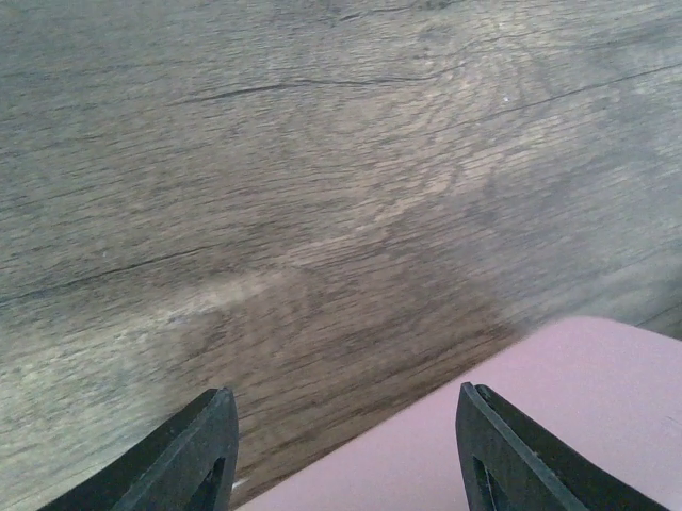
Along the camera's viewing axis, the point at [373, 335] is 153 mm out.
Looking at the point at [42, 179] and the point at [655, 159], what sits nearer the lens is the point at [42, 179].
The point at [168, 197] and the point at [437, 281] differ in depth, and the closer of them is the point at [168, 197].
